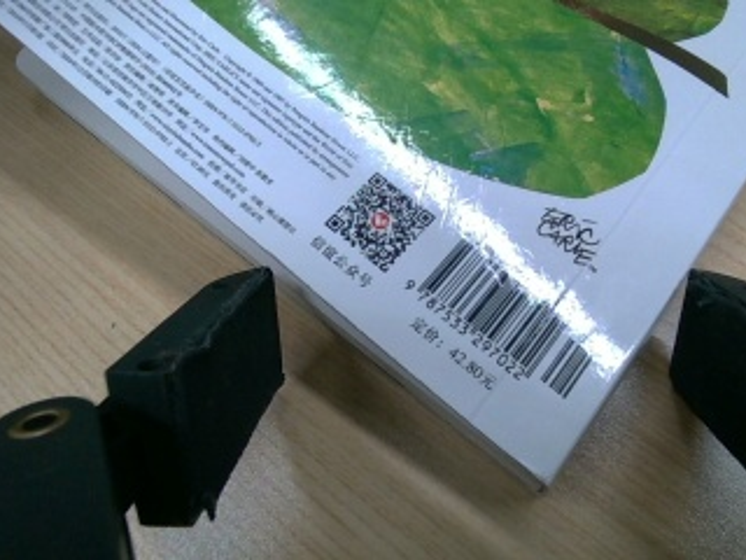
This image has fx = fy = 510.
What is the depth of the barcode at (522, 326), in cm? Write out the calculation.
Real size ≈ 3.3 cm
Edge pixels: (442, 263), (581, 373)
Apparent size = √((581 - 442)² + (373 - 263)²) = 177 px
Depth = focal length × real size / apparent size = 510 × 3.3 / 177 = 9.5 cm
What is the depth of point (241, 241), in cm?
11.5
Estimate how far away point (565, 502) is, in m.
0.093
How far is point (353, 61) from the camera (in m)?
0.112
